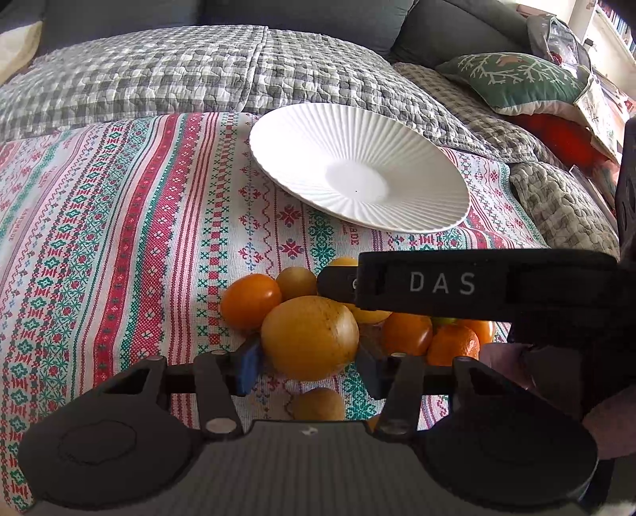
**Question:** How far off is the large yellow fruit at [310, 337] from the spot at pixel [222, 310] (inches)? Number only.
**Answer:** 2.4

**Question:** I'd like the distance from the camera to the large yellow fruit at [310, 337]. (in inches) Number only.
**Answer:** 4.9

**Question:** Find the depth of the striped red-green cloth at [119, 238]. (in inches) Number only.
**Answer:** 7.3

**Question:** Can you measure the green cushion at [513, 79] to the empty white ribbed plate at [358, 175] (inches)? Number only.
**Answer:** 18.3

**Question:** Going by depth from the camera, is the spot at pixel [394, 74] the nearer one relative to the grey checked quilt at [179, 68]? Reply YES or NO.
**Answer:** NO.

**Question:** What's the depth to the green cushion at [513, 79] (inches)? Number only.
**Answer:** 15.3

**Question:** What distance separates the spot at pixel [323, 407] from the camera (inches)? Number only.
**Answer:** 5.4

